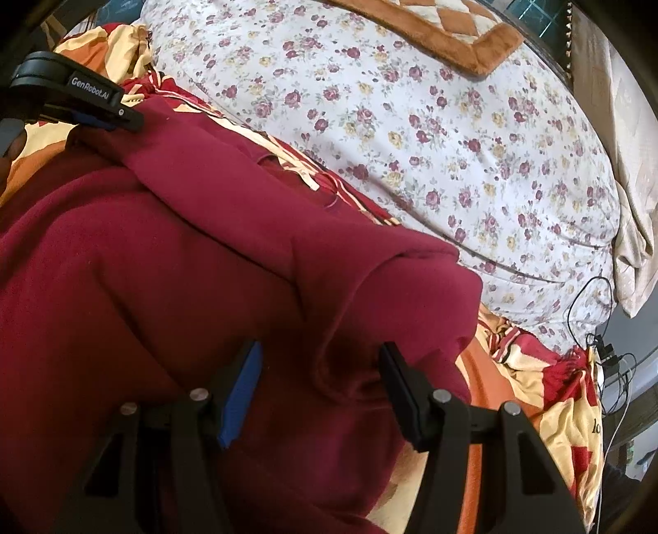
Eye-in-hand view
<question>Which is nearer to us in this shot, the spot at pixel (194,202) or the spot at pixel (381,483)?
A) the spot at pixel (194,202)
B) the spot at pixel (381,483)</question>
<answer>B</answer>
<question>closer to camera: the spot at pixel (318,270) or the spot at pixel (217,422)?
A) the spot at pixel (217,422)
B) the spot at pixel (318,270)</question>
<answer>A</answer>
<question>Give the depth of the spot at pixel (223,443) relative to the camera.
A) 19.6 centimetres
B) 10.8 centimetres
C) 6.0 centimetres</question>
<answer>C</answer>
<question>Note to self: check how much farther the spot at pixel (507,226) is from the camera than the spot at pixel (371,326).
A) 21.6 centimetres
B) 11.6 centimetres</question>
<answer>A</answer>
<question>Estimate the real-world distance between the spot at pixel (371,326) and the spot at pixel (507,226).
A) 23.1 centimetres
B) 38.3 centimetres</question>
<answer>B</answer>
